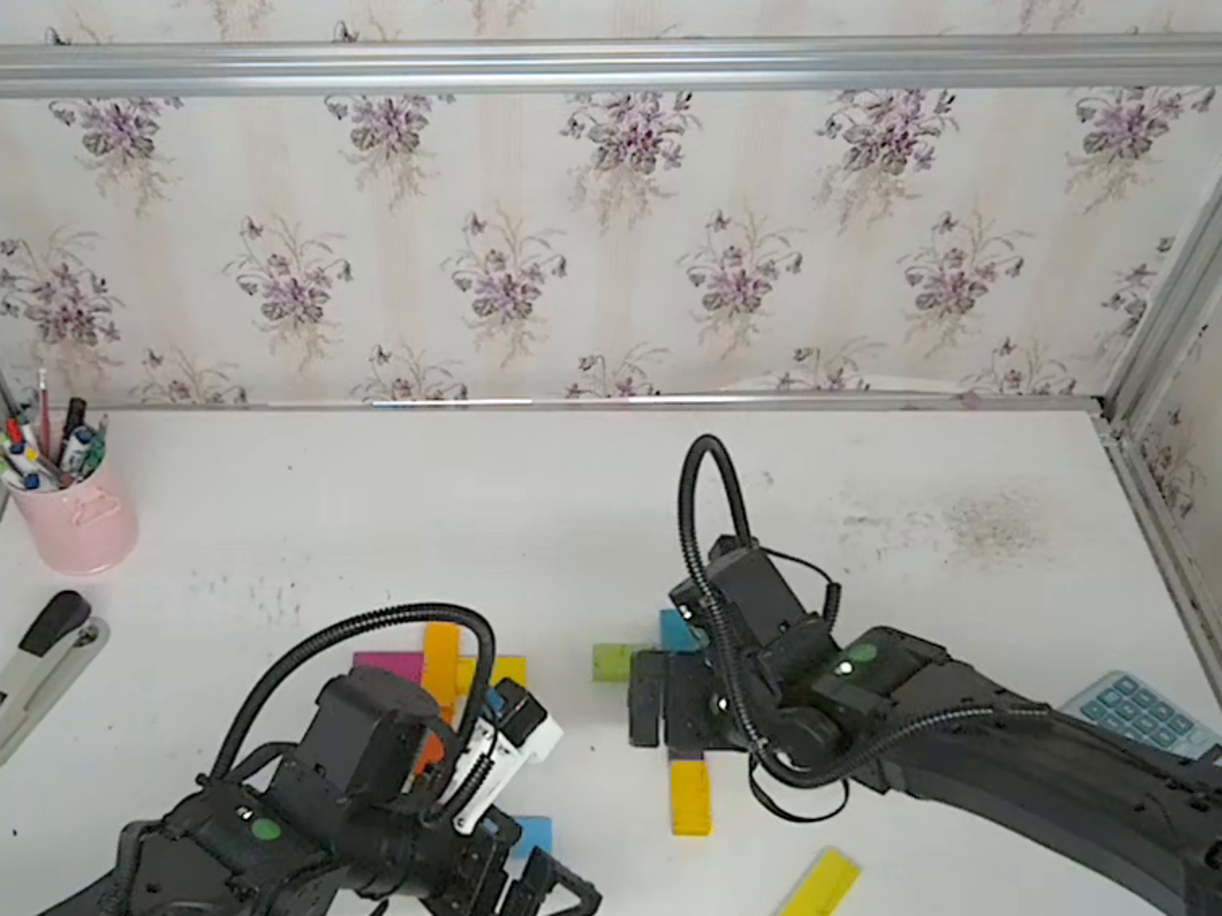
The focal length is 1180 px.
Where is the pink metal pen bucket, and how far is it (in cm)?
(88, 528), 104.6 cm
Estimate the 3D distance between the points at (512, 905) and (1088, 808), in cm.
32.8
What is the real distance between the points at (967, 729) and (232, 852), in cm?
36.8
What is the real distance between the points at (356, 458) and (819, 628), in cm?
66.7
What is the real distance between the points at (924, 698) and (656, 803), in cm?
38.6
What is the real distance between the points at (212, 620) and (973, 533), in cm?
72.5
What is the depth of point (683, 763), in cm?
96.3
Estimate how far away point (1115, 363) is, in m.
1.25
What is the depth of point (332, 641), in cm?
62.0
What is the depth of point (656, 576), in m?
1.10
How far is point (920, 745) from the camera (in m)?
0.58
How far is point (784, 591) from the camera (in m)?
0.69
